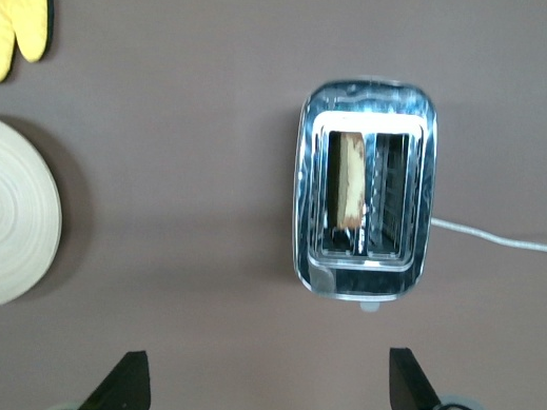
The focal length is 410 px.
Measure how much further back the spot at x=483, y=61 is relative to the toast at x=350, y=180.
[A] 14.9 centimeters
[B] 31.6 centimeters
[A] 14.9 centimeters
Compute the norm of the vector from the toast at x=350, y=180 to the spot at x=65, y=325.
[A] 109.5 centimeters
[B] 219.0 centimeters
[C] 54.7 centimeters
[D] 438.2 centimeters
[C] 54.7 centimeters
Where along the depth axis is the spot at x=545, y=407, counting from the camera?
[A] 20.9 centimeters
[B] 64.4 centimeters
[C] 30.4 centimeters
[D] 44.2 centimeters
[B] 64.4 centimeters
